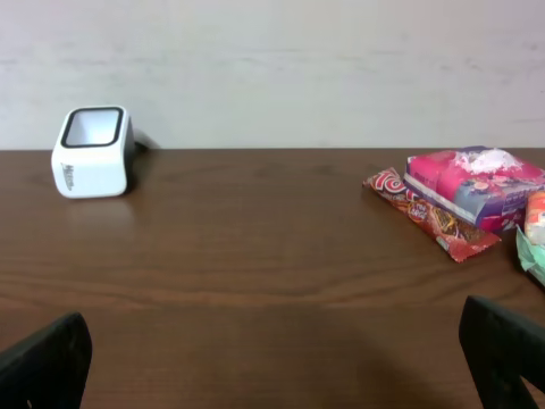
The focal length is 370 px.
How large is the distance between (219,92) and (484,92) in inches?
16.17

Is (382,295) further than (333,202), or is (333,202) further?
(333,202)

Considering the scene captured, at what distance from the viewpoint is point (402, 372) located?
269mm

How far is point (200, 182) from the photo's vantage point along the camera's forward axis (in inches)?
20.31

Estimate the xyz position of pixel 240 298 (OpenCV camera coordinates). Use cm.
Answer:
(-2.9, 8.4, 32.9)

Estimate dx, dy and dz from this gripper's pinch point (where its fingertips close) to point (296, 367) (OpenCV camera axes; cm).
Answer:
(2.0, 8.5, 17.6)

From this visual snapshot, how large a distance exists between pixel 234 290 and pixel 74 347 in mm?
255

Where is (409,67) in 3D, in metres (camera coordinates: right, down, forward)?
(0.205, -0.205, 0.553)

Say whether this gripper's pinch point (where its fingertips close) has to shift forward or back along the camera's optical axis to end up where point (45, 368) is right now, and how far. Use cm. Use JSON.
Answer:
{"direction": "back", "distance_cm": 1.9}

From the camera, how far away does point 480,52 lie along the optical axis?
544 mm

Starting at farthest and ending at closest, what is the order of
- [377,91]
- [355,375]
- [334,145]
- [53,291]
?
[334,145]
[377,91]
[53,291]
[355,375]

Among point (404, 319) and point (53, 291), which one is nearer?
point (404, 319)

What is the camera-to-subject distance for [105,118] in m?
0.494

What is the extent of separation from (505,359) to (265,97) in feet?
1.752

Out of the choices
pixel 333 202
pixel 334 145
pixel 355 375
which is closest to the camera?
pixel 355 375

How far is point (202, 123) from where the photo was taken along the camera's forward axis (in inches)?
23.31

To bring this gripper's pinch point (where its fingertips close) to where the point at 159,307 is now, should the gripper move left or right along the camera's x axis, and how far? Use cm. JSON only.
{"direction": "left", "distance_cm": 9.6}

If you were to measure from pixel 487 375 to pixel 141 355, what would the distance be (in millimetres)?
255

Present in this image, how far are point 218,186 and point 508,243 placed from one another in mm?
351

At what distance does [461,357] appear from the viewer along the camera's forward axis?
0.280 meters

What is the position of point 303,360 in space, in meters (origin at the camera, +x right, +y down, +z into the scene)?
(0.023, 0.117, 0.277)

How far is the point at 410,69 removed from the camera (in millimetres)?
555

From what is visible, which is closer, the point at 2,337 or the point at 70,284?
the point at 2,337

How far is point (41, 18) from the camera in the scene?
1.650ft

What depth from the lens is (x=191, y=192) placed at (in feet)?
1.608

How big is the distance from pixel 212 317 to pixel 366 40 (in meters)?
0.440

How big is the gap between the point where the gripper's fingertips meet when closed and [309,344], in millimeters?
211
